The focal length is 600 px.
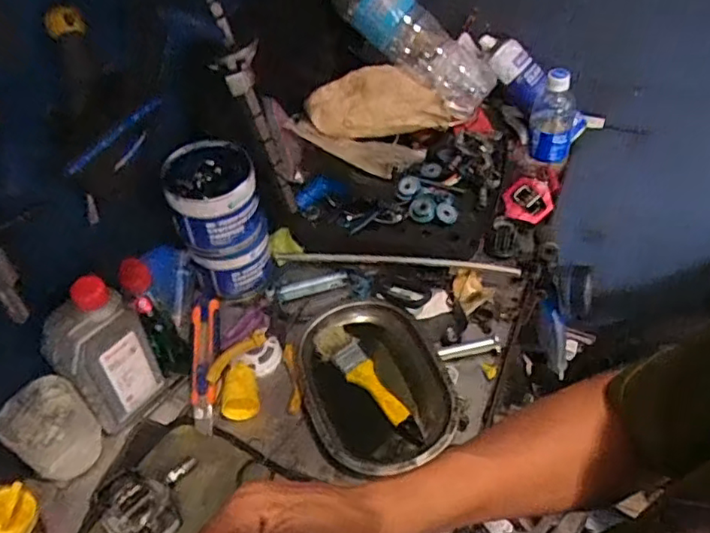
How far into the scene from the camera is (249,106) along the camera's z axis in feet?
2.23

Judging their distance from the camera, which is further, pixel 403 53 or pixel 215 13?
pixel 403 53

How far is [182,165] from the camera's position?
2.291 ft

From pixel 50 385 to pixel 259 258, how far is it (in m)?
0.27

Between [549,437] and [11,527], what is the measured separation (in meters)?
0.44

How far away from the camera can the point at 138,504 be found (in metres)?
0.58

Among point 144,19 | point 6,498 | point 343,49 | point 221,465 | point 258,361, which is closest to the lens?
point 6,498

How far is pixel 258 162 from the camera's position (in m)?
0.74

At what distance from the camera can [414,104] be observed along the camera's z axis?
872mm

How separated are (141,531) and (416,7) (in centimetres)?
75.1

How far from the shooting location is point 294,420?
0.68m

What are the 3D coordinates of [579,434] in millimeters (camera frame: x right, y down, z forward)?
(154, 115, 404)

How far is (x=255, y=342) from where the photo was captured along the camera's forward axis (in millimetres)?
714

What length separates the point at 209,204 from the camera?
0.65 metres

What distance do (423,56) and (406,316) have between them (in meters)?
0.42

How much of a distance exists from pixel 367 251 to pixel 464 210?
0.14 m

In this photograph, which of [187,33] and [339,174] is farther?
[339,174]

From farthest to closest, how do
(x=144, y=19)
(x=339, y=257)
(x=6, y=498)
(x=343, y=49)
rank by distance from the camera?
(x=343, y=49)
(x=339, y=257)
(x=144, y=19)
(x=6, y=498)

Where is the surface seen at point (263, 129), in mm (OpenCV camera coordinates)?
(-110, -165, 720)

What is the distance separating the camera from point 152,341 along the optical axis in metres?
0.65

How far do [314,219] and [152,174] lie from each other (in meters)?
0.23

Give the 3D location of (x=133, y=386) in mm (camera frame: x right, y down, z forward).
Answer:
(-238, 128, 650)

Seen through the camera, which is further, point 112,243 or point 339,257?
point 339,257
